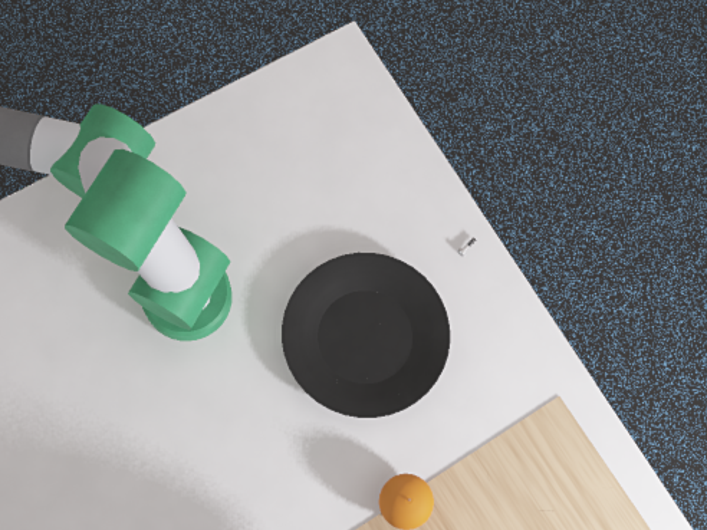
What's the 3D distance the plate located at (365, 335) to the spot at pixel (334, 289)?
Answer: My estimate is 67 mm.
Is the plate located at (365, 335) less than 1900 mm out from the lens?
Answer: Yes
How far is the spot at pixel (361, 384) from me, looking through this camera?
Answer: About 1179 mm from the camera.
